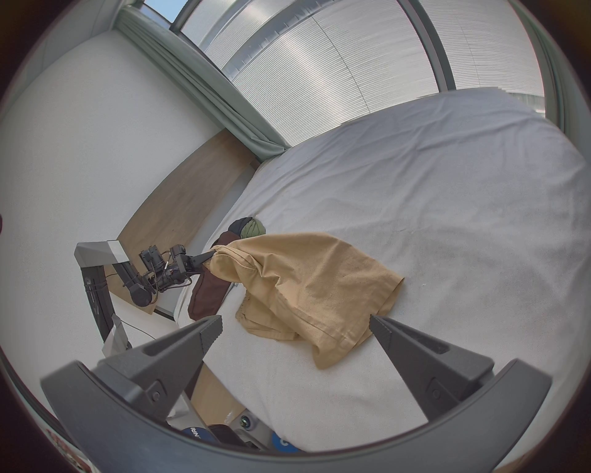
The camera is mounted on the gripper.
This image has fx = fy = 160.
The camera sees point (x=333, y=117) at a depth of 39.6 inches.
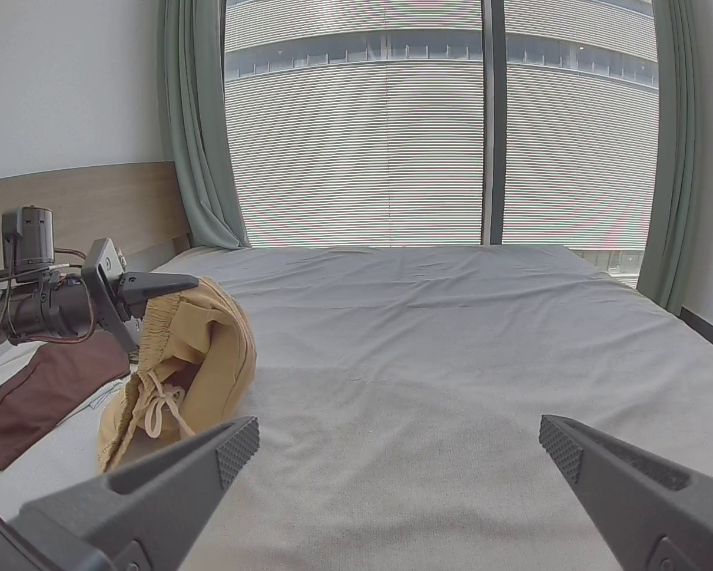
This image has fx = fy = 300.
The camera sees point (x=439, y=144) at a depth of 54.3 inches.
